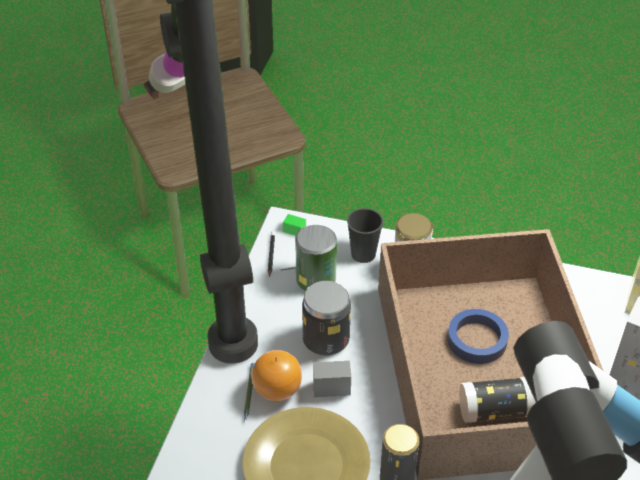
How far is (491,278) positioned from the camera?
6.133 ft

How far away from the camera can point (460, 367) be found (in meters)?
1.737

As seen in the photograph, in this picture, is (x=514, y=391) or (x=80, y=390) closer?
(x=514, y=391)

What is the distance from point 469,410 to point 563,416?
530 mm

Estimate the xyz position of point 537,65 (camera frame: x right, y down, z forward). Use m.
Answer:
(0.830, -0.666, 3.908)

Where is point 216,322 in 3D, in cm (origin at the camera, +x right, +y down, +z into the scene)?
(-17.4, 13.9, 172.3)

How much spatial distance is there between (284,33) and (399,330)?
2.607m

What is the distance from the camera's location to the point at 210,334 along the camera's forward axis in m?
1.746

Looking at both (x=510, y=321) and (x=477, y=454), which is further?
(x=510, y=321)

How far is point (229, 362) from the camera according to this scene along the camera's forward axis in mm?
1739

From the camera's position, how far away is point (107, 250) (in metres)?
3.215

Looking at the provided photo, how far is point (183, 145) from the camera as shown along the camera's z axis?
9.389 ft

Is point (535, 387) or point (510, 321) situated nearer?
point (535, 387)

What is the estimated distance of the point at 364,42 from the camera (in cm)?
401.4

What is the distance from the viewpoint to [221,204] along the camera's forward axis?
5.007 ft

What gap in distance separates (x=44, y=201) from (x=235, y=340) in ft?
6.032

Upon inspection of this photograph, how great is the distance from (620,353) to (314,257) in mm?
534

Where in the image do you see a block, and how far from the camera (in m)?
(332, 378), 1.663 m

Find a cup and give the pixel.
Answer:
(364, 233)
